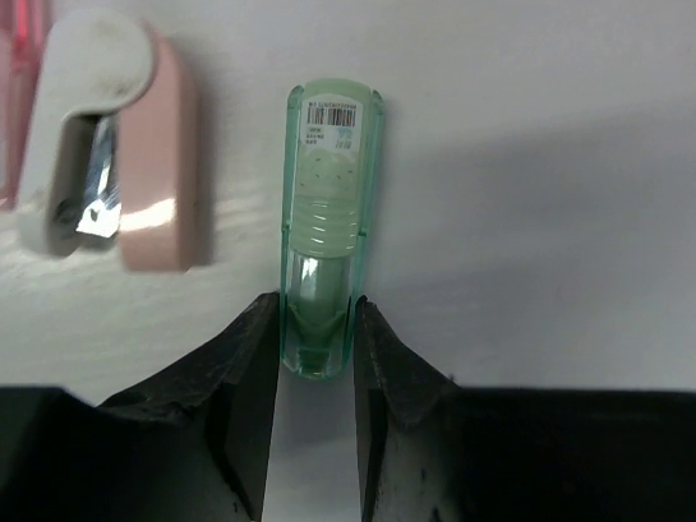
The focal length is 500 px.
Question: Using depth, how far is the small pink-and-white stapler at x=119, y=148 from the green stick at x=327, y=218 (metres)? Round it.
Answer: 0.06

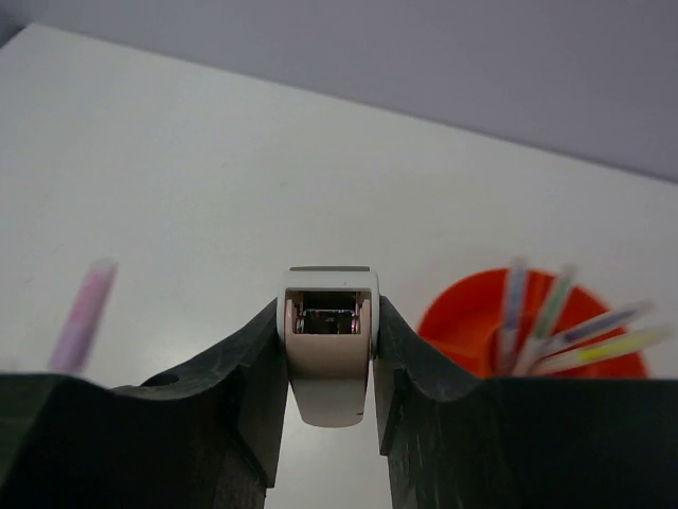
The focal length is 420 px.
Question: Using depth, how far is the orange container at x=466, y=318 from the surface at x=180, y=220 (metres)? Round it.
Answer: 0.33

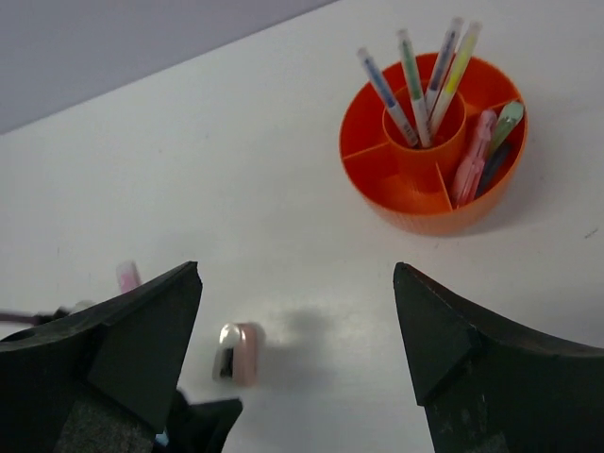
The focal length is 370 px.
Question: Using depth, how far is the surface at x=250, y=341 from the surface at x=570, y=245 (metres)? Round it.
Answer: 0.32

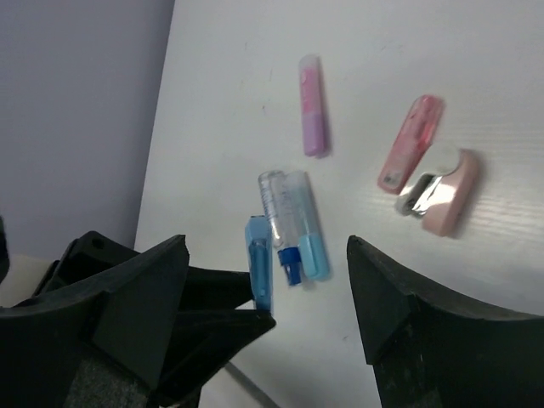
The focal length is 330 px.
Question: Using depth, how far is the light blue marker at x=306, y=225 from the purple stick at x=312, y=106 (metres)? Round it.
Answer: 0.13

